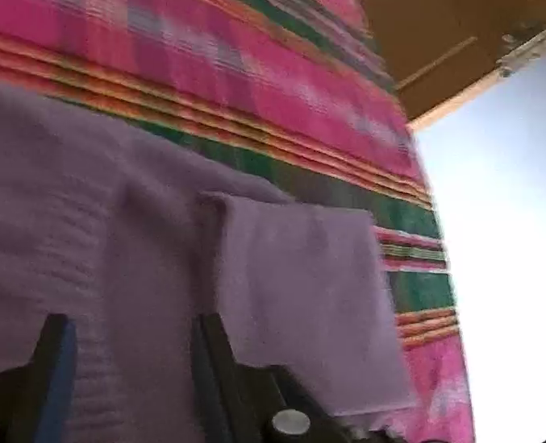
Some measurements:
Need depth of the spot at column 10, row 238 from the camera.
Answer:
136 millimetres
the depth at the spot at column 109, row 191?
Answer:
167 millimetres
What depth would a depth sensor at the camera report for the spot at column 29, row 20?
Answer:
205 millimetres
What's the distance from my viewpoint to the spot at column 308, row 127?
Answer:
380 millimetres
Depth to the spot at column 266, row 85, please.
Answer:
357 millimetres
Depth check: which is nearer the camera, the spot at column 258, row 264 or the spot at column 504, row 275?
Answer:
The spot at column 258, row 264
